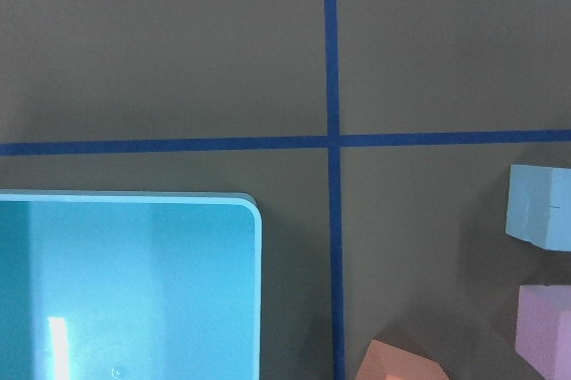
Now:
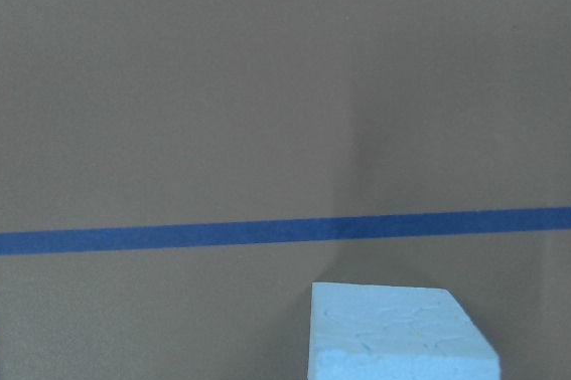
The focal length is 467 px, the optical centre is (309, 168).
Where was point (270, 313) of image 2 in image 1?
[488, 180]
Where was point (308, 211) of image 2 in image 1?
[511, 127]
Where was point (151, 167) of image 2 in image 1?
[434, 101]
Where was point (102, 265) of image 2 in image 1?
[404, 153]
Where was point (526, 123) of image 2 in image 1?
out of view
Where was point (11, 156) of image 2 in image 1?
[363, 93]
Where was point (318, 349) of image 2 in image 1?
[551, 170]
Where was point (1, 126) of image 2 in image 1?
[360, 77]
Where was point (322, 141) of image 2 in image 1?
[520, 90]
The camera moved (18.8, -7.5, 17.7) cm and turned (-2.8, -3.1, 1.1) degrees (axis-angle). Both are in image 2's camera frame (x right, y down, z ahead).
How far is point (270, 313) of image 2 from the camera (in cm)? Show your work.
In image 1: (488, 180)
Lens distortion: small
With the camera's turn undone = (488, 180) rotated by (2.8, 3.1, -1.1) degrees = (518, 153)
Disparity in x = 518 - 270 = 248 px
Pixels from centre = 518 - 309 = 209 px
Depth = (focal length × move right - pixels from centre × move ahead) / disparity = (467 × 18.8 - 209 × 17.7) / 248 = (8779.6 - 3699.3) / 248 = 5080.3 / 248 = 20.5 cm
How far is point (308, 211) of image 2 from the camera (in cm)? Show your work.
In image 1: (511, 127)
Lens distortion: small
With the camera's turn undone = (511, 127) rotated by (2.8, 3.1, -1.1) degrees = (542, 98)
Disparity in x = 542 - 308 = 234 px
Pixels from centre = 542 - 309 = 233 px
Depth = (focal length × move right - pixels from centre × move ahead) / disparity = (467 × 18.8 - 233 × 17.7) / 234 = (8779.6 - 4124.1) / 234 = 4655.5 / 234 = 19.9 cm
